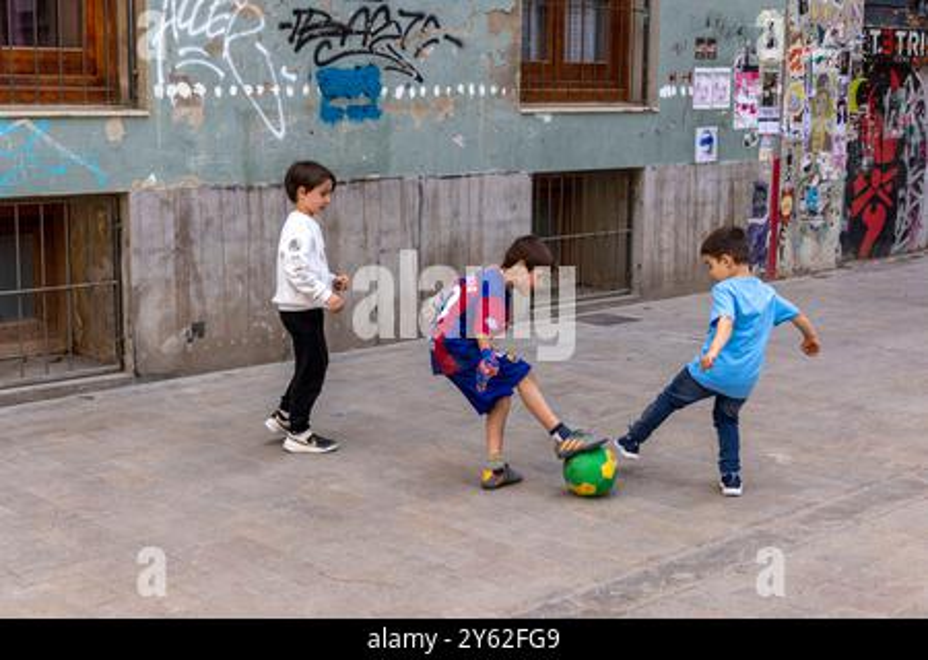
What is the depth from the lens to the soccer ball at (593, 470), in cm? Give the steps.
Edge pixels: (562, 470), (617, 470)
Physical span parallel to the image plane ~ 27.0 cm
Span in the image = 617 - 562 = 55 px
Focal length ~ 1290 px
Depth = focal length * physical span / span in the image = 1290 * 27.0 / 55 = 633.3 cm
